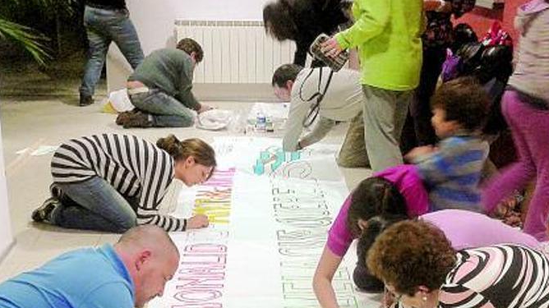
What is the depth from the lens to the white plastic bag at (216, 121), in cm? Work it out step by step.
Opposite edges: (196, 117), (232, 121)
Real span parallel to the image plane ~ 24.6 cm
Span in pixels = sqrt((232 - 196)**2 + (121 - 117)**2) = 36 px
Focal length ~ 750 px
Distance = focal length * real span / span in pixels = 750 * 24.6 / 36 = 512.5 cm
